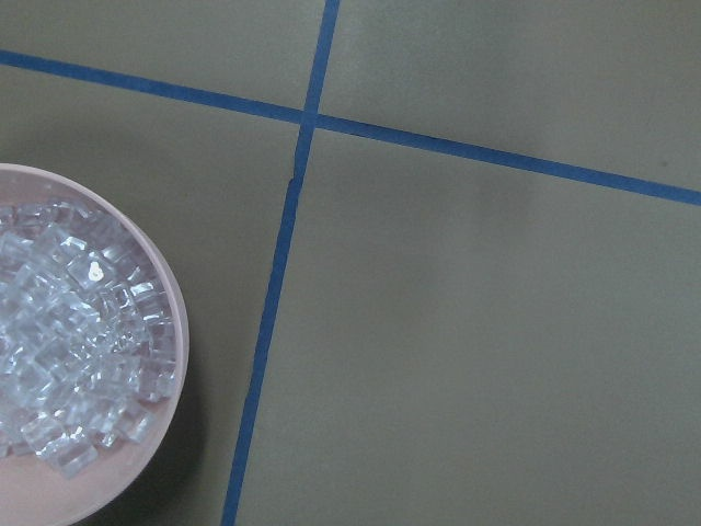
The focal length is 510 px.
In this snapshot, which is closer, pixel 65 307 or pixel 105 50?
pixel 65 307

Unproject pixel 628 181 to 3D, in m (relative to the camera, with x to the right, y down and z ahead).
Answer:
(0.202, -0.059, 0.371)

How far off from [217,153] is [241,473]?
9.15 inches

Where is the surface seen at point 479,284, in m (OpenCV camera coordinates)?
(0.093, 0.017, 0.370)

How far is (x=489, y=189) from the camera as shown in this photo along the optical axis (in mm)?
369

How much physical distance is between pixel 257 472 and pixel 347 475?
0.214 ft

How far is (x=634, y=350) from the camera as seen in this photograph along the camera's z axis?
37.3 cm

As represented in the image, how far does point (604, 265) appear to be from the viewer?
1.220 ft

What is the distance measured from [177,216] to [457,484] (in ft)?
0.926

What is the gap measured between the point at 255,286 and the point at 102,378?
0.114 metres

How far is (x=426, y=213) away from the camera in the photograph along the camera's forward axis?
36.9cm

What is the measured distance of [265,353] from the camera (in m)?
0.368

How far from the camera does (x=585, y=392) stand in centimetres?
37.3

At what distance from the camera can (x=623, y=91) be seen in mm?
370

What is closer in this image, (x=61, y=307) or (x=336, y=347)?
(x=61, y=307)

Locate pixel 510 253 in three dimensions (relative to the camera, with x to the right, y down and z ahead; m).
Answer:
(0.116, -0.006, 0.371)

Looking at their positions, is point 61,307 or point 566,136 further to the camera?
point 566,136

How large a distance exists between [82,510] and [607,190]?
394mm

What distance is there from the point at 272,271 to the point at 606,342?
251mm

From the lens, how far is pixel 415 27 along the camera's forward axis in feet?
1.203

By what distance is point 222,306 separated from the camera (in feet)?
1.202
